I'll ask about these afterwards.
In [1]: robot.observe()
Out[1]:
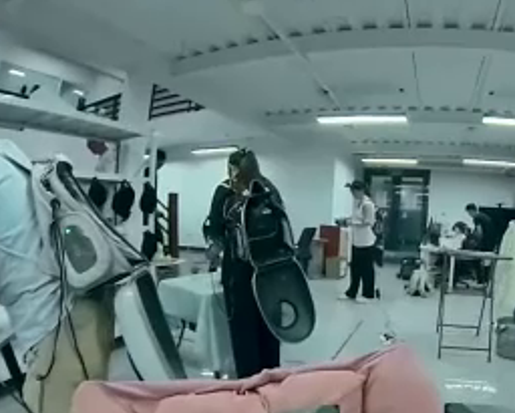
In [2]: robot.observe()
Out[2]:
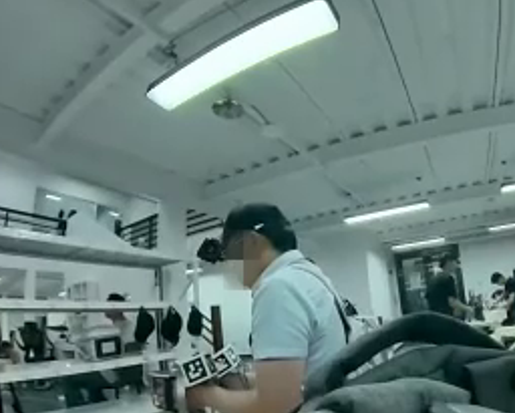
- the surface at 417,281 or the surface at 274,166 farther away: surface at 417,281
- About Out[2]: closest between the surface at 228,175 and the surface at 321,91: surface at 321,91
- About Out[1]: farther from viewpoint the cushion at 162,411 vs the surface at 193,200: surface at 193,200
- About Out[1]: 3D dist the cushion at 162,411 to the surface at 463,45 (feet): 10
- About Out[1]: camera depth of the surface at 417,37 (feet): 8
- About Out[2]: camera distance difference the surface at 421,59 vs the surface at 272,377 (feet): 4
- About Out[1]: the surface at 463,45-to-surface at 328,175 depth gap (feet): 9
